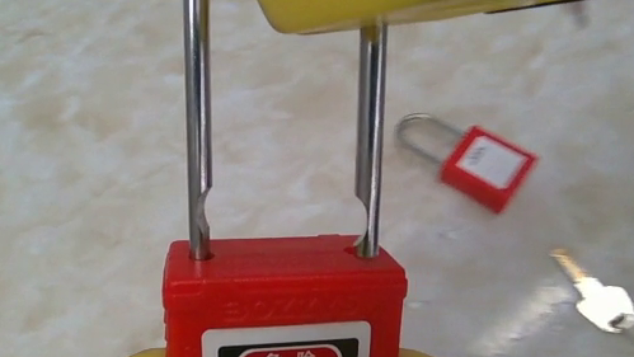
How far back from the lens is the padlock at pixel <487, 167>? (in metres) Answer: 0.306 metres
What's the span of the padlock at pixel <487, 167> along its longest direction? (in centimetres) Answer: 9.3 centimetres
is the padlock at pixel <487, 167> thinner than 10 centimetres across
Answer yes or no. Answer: yes
